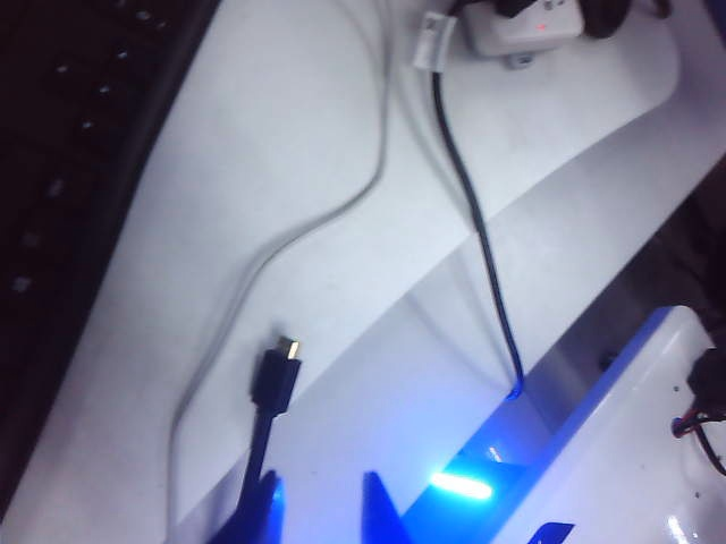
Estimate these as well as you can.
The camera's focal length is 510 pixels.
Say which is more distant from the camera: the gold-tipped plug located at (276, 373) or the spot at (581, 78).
the spot at (581, 78)
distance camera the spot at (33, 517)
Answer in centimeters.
~23.4 cm
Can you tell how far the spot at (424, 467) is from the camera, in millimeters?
~390 mm
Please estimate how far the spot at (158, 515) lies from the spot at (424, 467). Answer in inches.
~7.8 in
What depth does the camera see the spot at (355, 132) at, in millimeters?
~325 mm
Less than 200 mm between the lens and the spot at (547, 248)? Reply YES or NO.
NO
